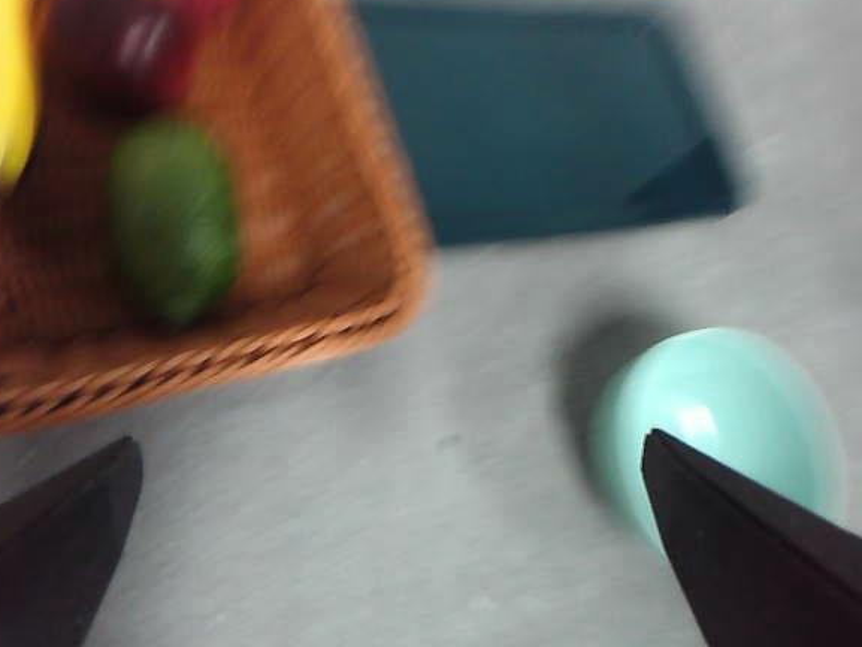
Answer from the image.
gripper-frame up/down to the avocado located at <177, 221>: 0.005 m up
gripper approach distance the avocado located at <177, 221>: 0.142 m
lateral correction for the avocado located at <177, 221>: left
